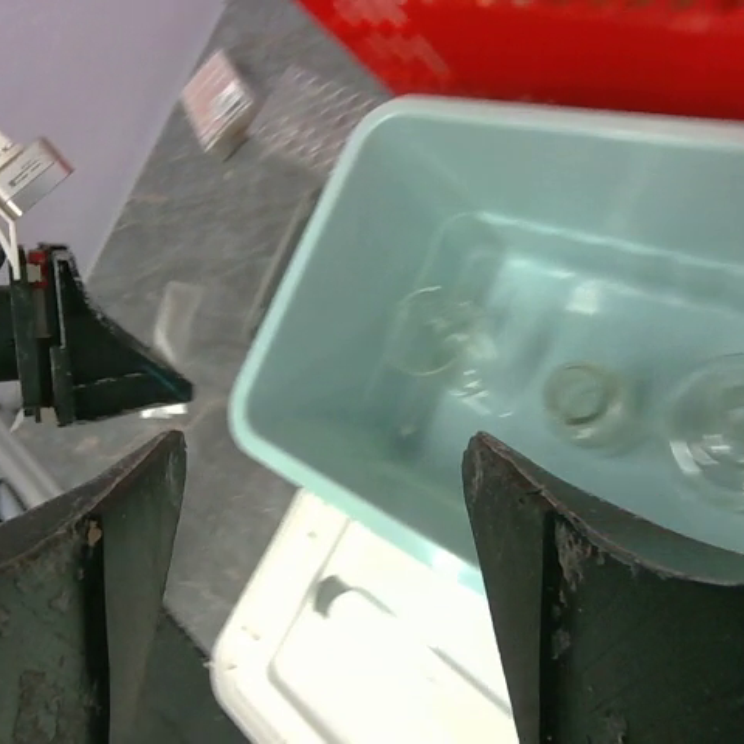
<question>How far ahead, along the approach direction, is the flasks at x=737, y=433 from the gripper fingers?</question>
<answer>Around 7.1 centimeters</answer>
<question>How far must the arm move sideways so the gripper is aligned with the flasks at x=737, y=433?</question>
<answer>Right 19.0 centimeters</answer>
